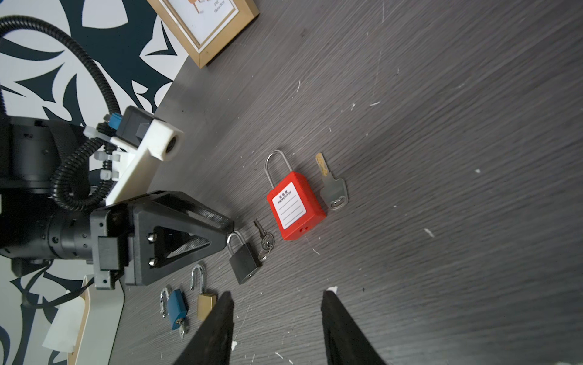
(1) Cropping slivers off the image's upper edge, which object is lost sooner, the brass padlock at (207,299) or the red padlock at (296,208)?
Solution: the red padlock
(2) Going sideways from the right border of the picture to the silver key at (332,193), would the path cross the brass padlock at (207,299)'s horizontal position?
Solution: no
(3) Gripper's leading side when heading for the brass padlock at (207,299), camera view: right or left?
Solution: left
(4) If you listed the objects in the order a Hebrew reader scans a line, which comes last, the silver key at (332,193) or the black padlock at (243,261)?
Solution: the black padlock
